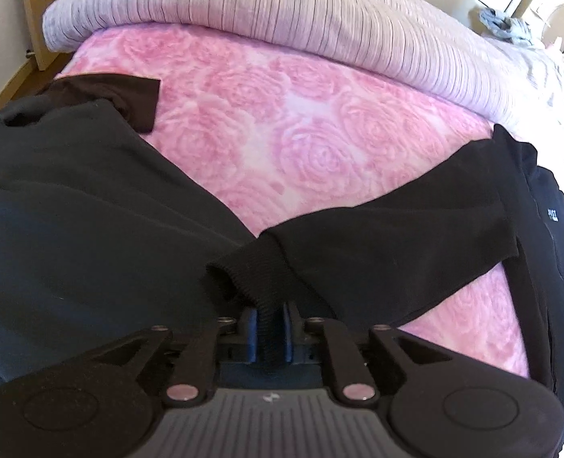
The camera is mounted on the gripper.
pixel (194,23) further from lens than pixel (416,103)
Yes or no? Answer: No
Compute the depth of the striped lilac duvet at (277,28) in camera coordinates. Answer: 17 inches
So is pixel (199,393) further from the camera than 5.8 inches, would you say? Yes or no? Answer: No
Q: distance between pixel (354,127) and the striped lilac duvet at (277,28)? Answer: 9 inches
